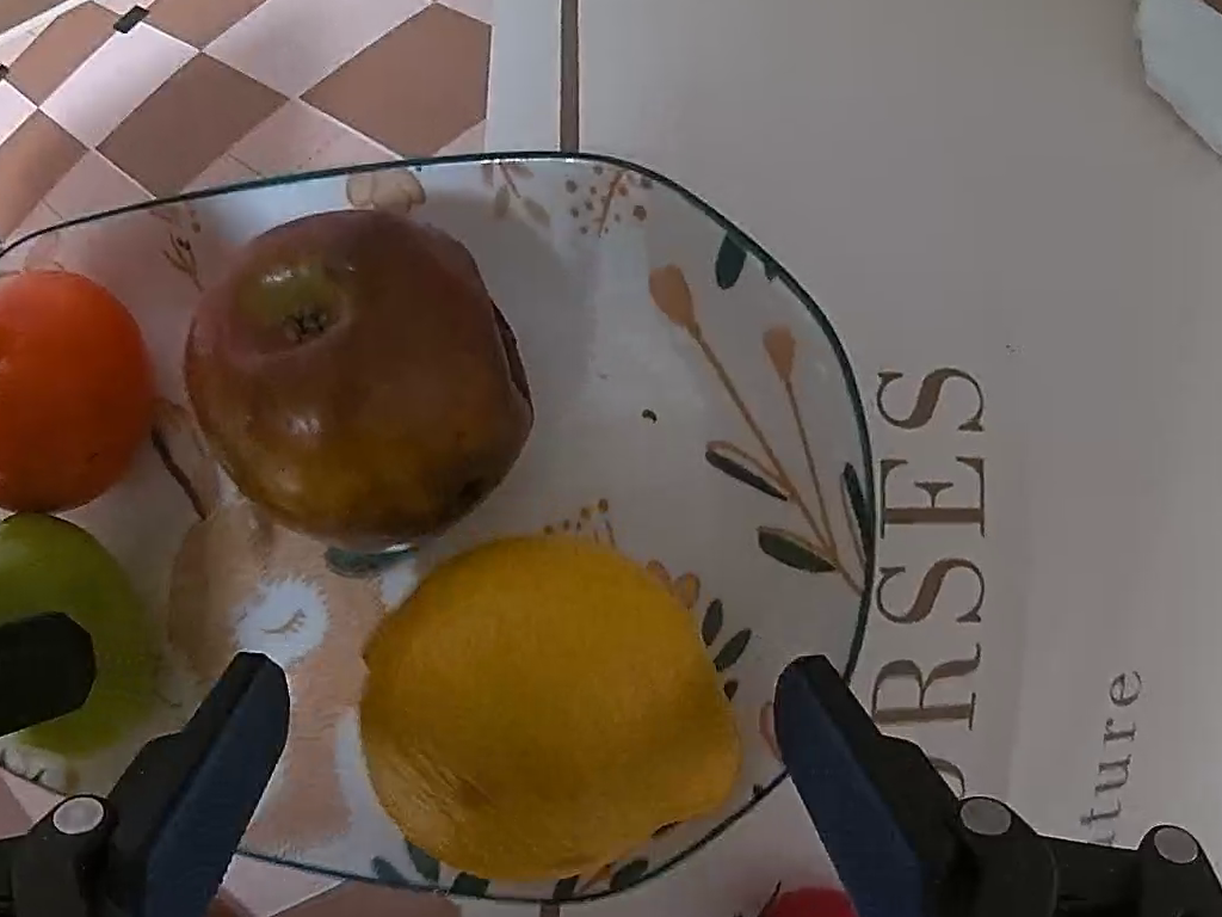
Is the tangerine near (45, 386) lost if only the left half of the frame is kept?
No
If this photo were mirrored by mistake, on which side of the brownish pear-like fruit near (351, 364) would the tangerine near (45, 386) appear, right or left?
Right
